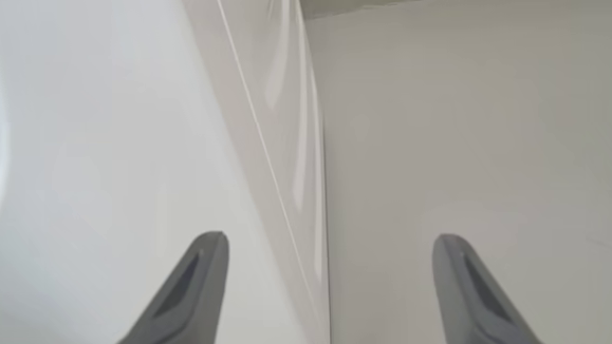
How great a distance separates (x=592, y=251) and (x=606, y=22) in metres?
0.421

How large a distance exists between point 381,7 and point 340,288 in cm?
54.7

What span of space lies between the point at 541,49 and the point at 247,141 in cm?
62.0

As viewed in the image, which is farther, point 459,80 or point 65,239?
point 459,80

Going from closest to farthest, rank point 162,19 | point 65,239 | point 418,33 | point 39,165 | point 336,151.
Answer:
point 162,19
point 39,165
point 65,239
point 336,151
point 418,33

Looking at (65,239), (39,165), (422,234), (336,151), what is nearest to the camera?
(39,165)

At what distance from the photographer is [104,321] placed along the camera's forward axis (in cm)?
30.9

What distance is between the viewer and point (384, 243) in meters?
0.530

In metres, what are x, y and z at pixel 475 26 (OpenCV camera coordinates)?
(0.259, -0.222, 0.779)

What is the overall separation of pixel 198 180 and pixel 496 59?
602 millimetres

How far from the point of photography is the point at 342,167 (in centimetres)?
61.8

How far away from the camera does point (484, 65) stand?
2.331 feet

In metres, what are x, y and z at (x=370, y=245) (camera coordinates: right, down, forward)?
(0.066, 0.076, 0.530)

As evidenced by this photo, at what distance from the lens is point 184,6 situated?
17.6cm

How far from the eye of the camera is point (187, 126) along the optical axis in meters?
0.207

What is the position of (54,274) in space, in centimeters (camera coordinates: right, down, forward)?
(-13.5, 5.5, 27.7)

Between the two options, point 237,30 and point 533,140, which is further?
point 533,140

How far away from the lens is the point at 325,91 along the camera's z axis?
0.736 meters

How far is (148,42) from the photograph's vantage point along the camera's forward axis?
0.182m

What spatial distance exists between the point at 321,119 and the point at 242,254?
42.9 centimetres

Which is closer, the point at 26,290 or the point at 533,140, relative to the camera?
the point at 26,290

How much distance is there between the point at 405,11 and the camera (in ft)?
2.775

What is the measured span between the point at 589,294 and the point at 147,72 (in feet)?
1.400
